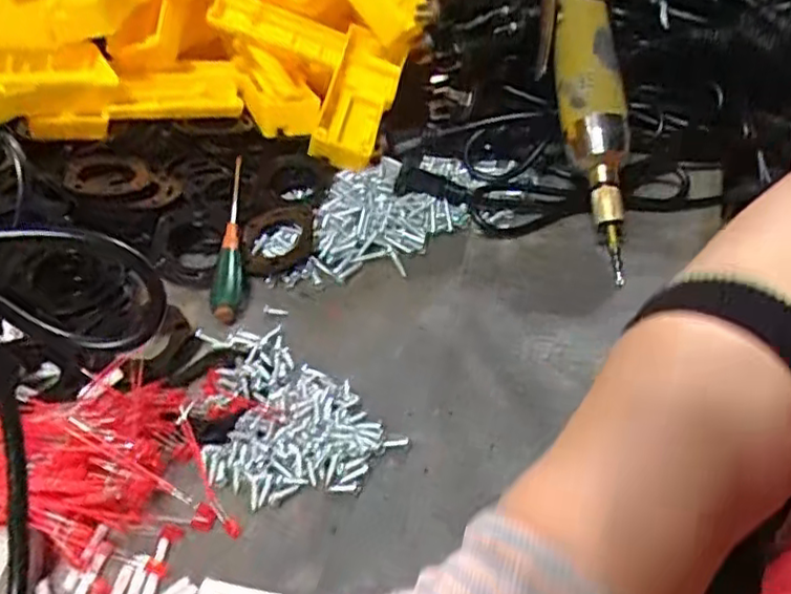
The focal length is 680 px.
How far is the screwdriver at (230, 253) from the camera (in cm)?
42.1
